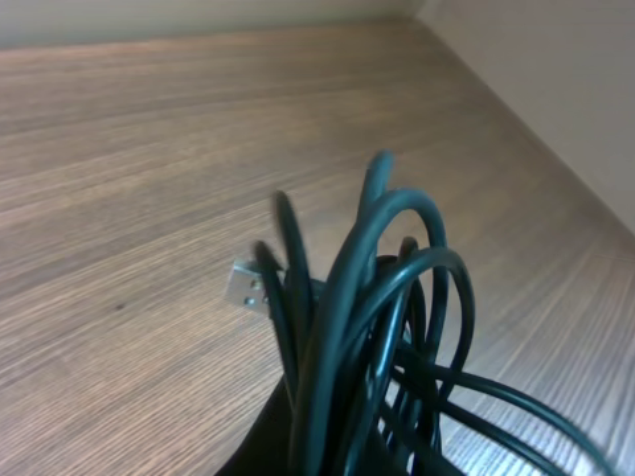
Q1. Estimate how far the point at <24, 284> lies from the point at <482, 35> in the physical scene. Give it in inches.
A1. 31.6 in

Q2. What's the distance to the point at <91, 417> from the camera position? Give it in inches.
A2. 10.4 in

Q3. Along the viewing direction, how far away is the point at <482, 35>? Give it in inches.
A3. 30.5 in

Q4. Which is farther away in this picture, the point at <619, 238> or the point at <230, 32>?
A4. the point at <619, 238>

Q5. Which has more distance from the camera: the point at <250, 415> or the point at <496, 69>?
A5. the point at <496, 69>

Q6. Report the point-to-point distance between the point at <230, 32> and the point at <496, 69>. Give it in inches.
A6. 19.7 in

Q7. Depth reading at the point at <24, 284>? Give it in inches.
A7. 11.3 in

